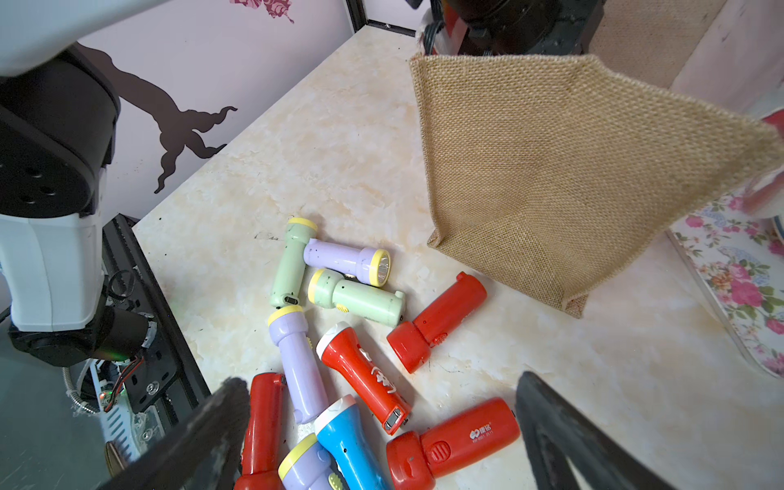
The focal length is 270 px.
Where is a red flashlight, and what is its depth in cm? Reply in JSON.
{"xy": [417, 335], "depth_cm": 29.6}
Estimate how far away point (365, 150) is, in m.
0.499
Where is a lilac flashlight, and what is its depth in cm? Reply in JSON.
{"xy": [366, 264], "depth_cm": 34.5}
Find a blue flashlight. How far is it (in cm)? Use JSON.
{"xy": [339, 426], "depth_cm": 27.0}
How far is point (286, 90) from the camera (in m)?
0.711
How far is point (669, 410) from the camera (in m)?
0.253
